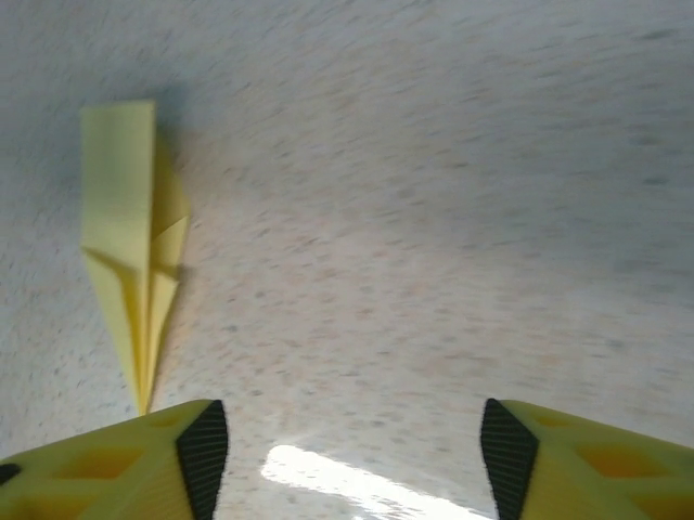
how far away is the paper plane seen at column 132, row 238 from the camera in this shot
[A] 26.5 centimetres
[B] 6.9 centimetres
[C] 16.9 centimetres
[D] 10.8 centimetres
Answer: [A] 26.5 centimetres
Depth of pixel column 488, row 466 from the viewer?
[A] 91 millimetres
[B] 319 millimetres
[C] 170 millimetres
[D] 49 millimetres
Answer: [A] 91 millimetres
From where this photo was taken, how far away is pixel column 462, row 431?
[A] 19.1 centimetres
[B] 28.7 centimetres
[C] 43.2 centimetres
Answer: [A] 19.1 centimetres
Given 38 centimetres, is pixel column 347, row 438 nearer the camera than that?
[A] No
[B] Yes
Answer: [B] Yes
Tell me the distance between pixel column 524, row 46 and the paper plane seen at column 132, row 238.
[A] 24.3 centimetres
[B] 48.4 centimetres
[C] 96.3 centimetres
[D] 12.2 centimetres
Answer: [A] 24.3 centimetres
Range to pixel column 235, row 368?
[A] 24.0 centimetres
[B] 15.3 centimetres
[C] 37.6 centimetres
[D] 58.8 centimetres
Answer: [A] 24.0 centimetres
